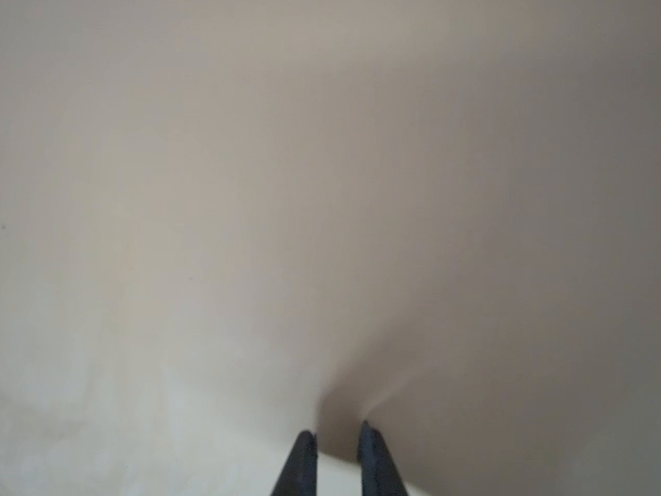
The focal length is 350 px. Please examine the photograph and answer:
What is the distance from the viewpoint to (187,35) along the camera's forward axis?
95 millimetres

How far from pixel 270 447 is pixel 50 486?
3.47 inches

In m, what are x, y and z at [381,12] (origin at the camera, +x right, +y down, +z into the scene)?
(0.012, -0.053, 0.084)

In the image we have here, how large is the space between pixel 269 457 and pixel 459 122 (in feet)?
0.33

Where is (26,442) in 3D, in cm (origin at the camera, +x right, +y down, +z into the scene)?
(-10.8, 6.5, 12.5)

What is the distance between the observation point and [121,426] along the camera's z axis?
11.4cm

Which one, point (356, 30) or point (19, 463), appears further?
point (19, 463)

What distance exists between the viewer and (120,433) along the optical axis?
4.50 inches

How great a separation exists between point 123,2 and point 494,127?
0.336 feet

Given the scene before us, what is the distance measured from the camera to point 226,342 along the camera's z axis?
4.04 inches

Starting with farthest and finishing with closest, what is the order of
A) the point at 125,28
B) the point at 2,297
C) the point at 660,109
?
1. the point at 2,297
2. the point at 125,28
3. the point at 660,109

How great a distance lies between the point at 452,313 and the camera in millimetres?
87

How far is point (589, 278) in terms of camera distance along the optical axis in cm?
7.8

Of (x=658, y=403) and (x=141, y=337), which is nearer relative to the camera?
(x=658, y=403)

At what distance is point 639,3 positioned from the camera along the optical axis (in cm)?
7.1

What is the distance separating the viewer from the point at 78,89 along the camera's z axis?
103 millimetres

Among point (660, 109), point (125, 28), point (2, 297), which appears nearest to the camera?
point (660, 109)

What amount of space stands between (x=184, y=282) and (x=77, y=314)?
0.130 ft

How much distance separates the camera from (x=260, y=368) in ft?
0.33

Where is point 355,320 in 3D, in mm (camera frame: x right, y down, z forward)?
(7, 18, 93)

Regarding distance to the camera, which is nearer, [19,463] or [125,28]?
[125,28]

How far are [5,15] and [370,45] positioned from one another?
0.354 feet

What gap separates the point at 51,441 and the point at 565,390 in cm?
16.1
